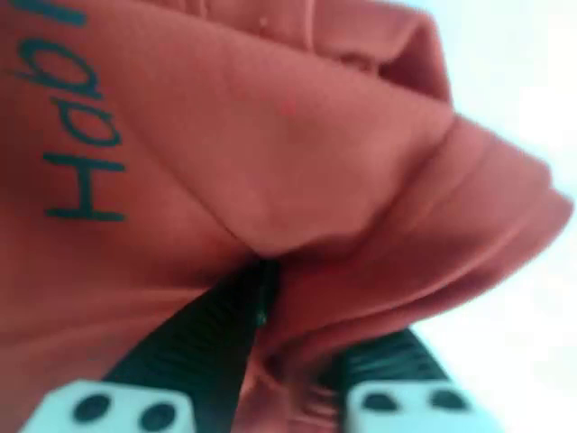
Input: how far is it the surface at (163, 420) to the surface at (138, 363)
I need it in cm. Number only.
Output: 1.7
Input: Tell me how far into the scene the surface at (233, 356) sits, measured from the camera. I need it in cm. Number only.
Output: 9.3
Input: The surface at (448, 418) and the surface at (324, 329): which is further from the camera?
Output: surface at (324, 329)
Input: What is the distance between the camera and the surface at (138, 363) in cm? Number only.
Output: 8.7
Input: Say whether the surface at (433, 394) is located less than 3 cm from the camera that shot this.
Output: No
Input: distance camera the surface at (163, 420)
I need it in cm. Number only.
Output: 7.4
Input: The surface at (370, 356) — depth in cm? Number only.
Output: 9.0
